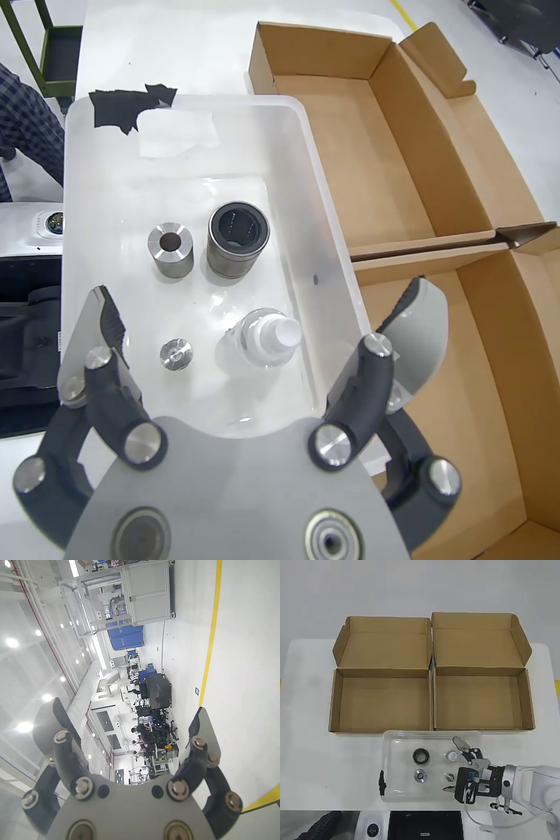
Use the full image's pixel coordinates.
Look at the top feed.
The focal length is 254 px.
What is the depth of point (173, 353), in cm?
20.1
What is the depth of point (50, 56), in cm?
89.8
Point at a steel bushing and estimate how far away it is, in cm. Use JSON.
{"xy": [170, 250], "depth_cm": 23.0}
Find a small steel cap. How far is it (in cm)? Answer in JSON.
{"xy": [175, 353], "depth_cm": 20.1}
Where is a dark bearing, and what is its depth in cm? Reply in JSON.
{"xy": [237, 232], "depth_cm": 24.4}
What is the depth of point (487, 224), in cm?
26.5
